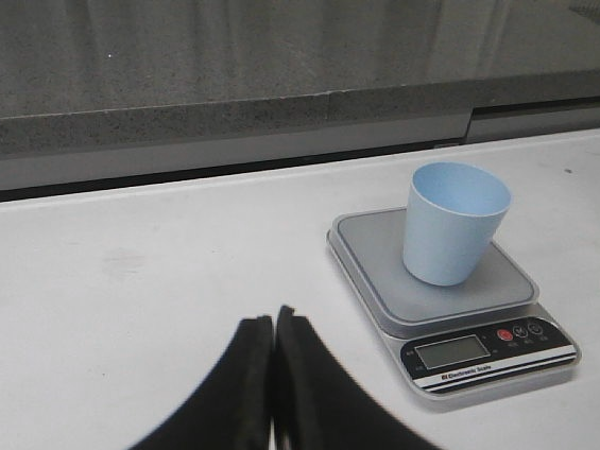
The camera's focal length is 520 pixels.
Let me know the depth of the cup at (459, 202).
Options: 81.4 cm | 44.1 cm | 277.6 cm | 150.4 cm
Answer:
44.1 cm
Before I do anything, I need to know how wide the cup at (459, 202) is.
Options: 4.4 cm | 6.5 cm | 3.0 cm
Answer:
6.5 cm
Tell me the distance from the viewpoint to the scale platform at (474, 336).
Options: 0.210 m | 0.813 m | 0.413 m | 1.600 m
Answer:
0.413 m
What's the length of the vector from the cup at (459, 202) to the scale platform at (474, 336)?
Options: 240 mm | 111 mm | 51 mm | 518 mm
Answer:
111 mm
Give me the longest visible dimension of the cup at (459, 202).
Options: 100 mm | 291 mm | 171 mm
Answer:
100 mm
